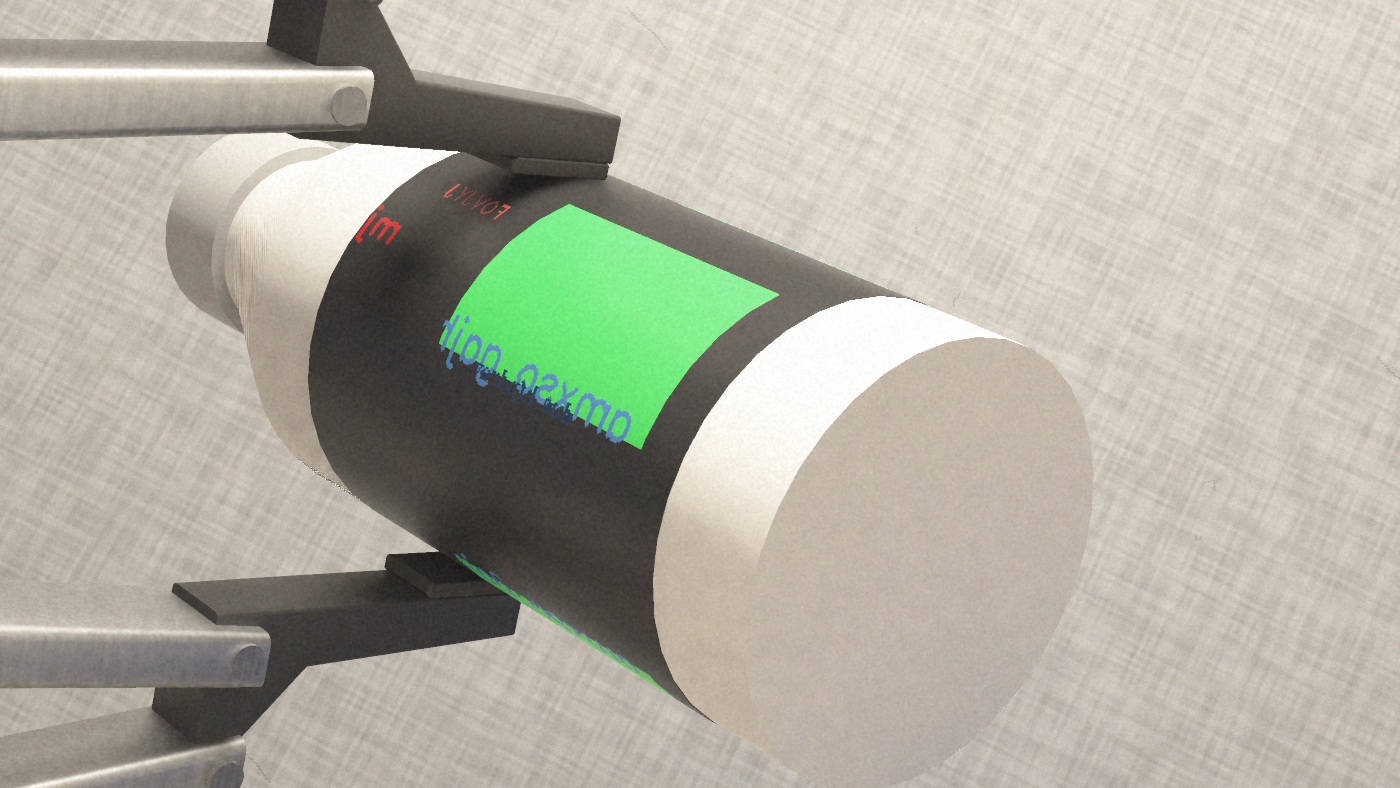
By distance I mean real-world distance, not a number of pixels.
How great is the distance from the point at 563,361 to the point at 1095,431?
0.278 metres

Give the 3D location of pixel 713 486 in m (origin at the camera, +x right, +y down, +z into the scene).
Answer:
(0.001, 0.010, 0.263)

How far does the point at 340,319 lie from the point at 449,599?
0.038 metres

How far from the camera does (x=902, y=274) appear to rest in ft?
1.810

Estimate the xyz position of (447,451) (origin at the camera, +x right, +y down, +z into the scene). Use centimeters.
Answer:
(-2.9, 0.7, 29.6)

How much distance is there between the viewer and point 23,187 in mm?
557

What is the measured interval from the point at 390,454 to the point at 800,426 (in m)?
0.067

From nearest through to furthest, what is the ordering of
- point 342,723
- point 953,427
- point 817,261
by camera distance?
point 953,427 < point 817,261 < point 342,723

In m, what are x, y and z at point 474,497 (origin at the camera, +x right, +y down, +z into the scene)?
(-0.026, 0.012, 0.293)

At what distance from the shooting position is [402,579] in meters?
0.321

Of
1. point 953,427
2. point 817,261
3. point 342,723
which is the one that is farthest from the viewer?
point 342,723

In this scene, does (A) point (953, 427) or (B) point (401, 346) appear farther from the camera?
(B) point (401, 346)

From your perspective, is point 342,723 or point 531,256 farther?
point 342,723

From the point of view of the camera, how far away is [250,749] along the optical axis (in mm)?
525

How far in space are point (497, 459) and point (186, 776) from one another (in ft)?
0.177

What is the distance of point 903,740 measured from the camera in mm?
281

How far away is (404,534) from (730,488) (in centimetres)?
28.4

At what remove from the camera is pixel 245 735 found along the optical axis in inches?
20.69

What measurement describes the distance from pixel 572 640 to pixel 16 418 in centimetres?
12.9

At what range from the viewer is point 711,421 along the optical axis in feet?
0.873

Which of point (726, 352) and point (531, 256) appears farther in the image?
point (531, 256)

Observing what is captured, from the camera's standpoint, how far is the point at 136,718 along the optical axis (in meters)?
0.305

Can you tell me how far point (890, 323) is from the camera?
270mm
